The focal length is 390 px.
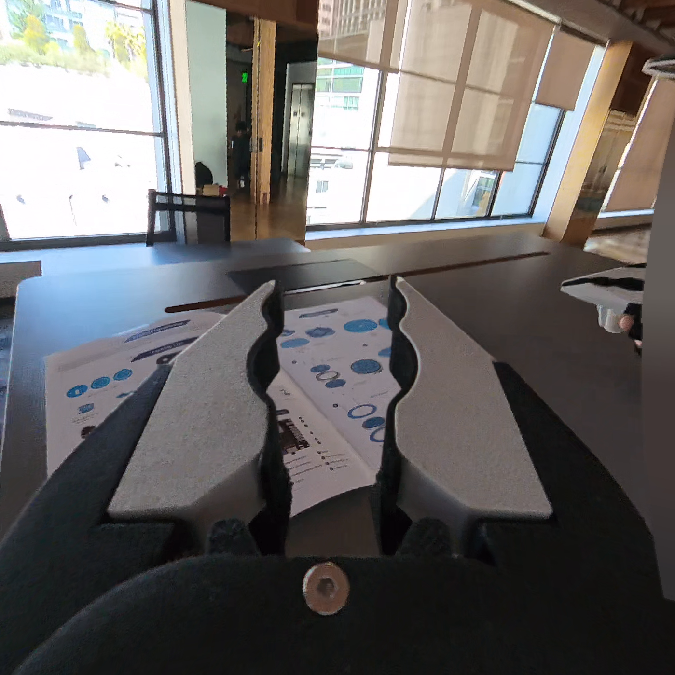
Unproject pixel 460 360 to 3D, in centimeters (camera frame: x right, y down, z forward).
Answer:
(3.0, 0.5, 9.5)

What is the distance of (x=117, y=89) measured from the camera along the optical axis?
2.77 m

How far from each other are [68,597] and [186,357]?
0.168 feet

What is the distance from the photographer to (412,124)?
4098 millimetres

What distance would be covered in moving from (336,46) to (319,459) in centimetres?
398.9

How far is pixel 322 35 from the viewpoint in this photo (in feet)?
10.42

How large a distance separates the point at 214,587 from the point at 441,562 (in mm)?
30

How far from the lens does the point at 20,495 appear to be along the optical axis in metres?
0.26

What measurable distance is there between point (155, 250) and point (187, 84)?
135.6 centimetres

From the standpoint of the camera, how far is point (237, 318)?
0.363 ft

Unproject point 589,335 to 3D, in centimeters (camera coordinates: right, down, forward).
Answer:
(36.5, -0.5, 56.2)

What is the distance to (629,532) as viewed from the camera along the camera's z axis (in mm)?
61

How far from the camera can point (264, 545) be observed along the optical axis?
0.24 metres

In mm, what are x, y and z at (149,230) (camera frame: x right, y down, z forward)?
(-1023, -587, 2091)

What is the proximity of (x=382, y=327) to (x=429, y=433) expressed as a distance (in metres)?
0.44

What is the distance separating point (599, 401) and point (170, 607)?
47.8 cm

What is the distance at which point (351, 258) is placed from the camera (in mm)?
757

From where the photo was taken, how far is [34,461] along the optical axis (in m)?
0.28
